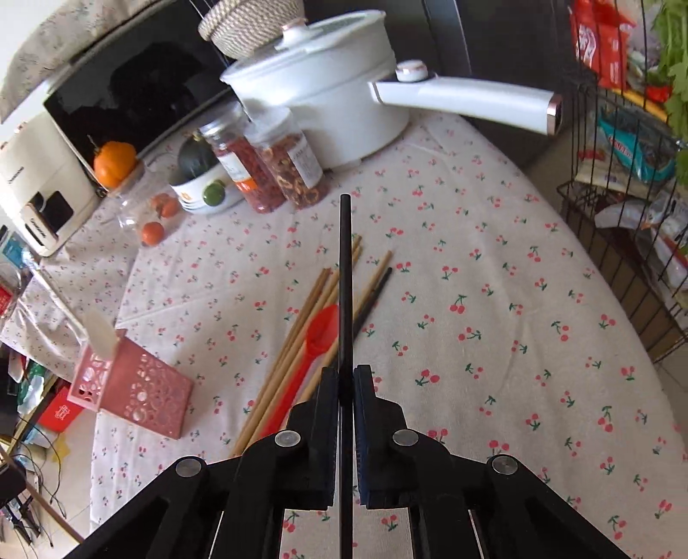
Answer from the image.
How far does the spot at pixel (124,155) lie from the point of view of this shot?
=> 38.7cm.
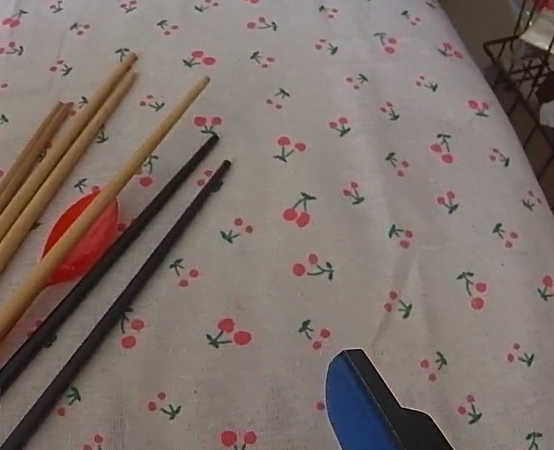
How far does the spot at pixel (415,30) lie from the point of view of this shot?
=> 31.5cm.
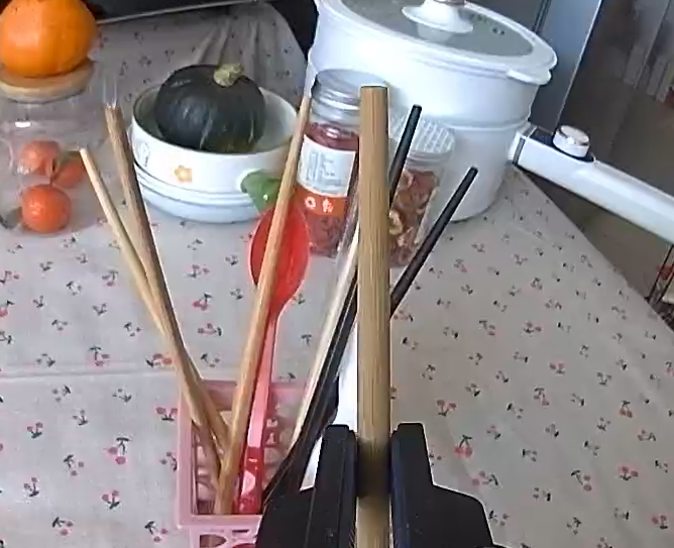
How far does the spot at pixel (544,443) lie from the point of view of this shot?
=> 41.4cm.
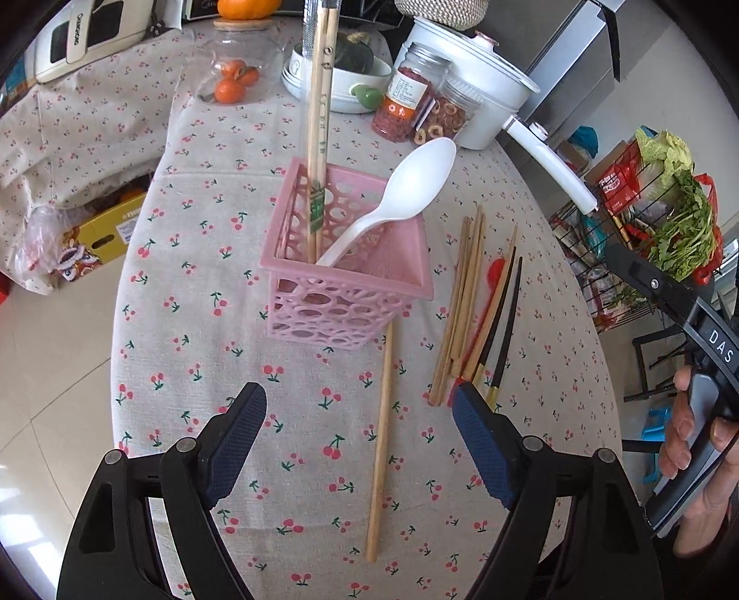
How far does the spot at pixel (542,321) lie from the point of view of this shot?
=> 30.6cm.
